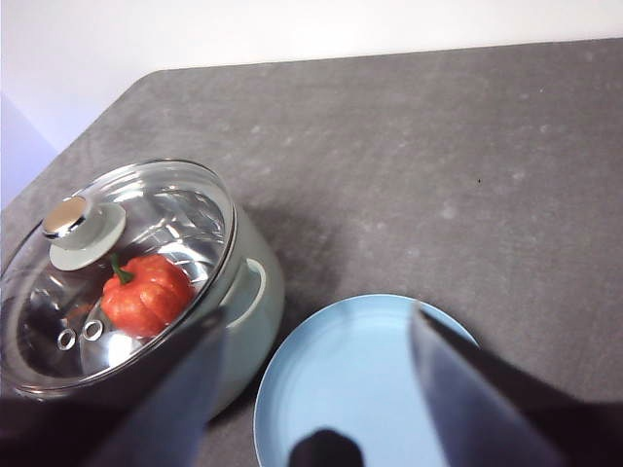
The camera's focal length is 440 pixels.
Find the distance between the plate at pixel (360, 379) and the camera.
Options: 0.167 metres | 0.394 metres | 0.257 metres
0.394 metres
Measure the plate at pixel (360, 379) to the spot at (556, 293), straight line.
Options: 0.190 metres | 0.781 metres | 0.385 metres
0.190 metres
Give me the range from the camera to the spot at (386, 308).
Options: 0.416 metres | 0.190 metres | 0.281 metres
0.416 metres
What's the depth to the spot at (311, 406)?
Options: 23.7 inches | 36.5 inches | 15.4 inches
15.4 inches
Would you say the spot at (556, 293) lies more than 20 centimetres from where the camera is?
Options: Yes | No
Yes
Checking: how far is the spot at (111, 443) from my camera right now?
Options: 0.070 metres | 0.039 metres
0.070 metres
